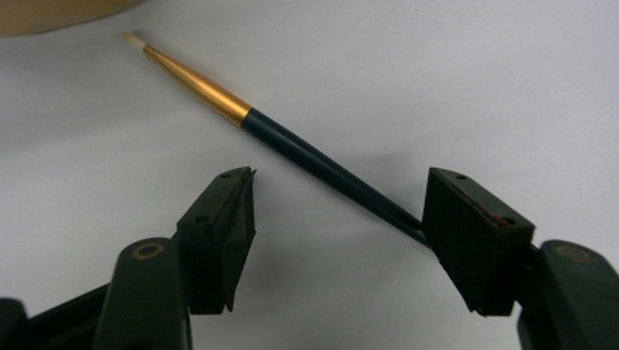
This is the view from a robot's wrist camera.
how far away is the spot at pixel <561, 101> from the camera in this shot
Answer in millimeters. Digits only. 114
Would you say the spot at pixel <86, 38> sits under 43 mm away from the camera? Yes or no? No
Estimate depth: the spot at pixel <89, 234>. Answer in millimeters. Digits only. 100
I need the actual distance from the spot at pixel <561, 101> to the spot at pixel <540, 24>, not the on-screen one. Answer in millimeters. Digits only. 29
